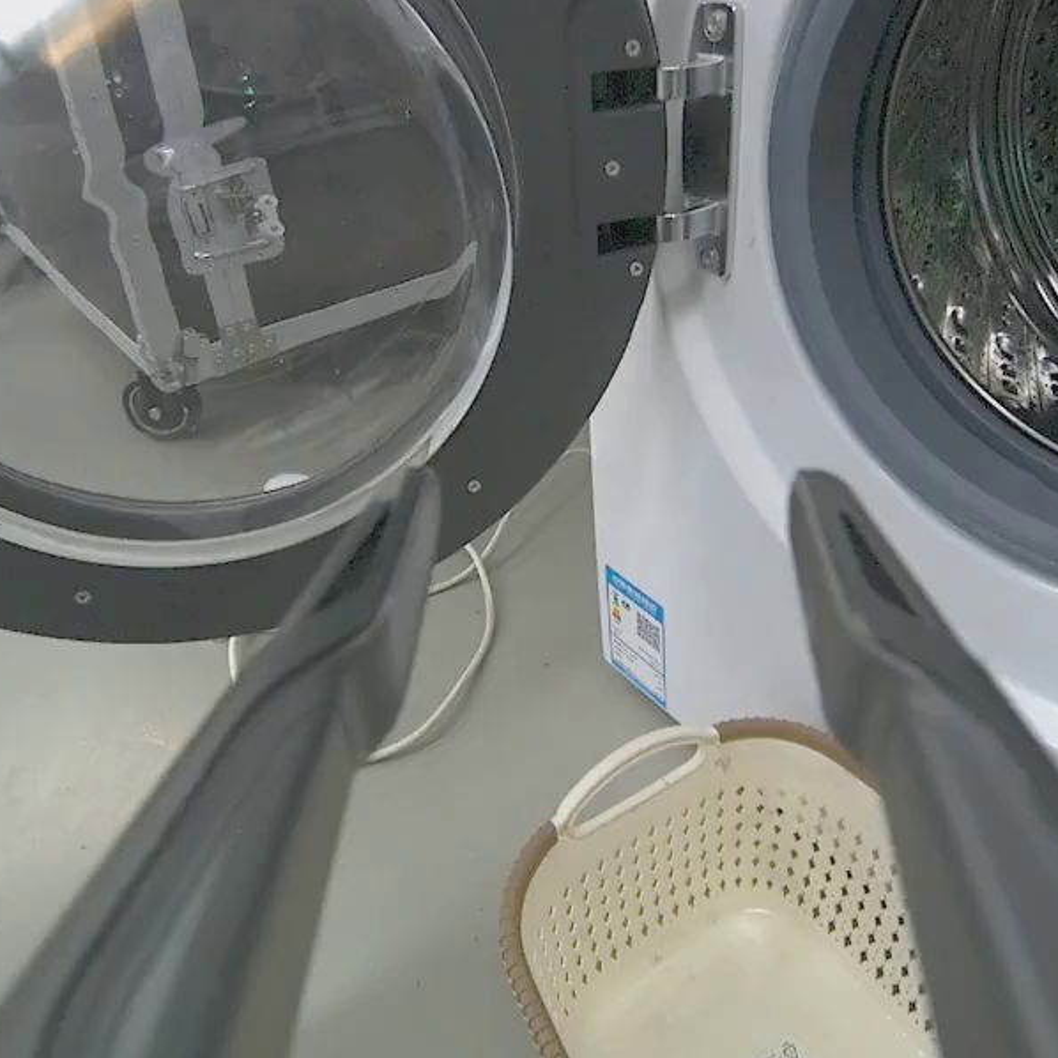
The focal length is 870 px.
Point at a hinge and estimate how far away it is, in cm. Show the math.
Location: (703, 78)
Endpoints: (689, 241), (699, 8)
Size in pixels = sqrt((699 - 689)^2 + (241 - 8)^2) = 233 px
Real size: about 11.7 cm
Distance from the camera = focal length * real size / size in pixels = 870 * 11.7 / 233 = 43.7 cm
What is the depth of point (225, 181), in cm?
32.9
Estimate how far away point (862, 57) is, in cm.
40.9
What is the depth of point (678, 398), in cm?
54.2
